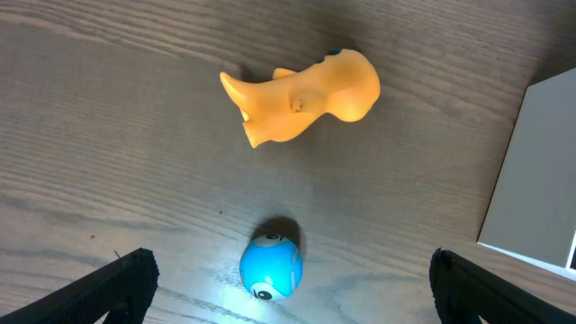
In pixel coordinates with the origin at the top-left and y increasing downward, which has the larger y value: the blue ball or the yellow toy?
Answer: the blue ball
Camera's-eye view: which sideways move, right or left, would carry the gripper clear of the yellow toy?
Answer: left
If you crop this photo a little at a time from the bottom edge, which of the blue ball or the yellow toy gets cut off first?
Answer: the blue ball
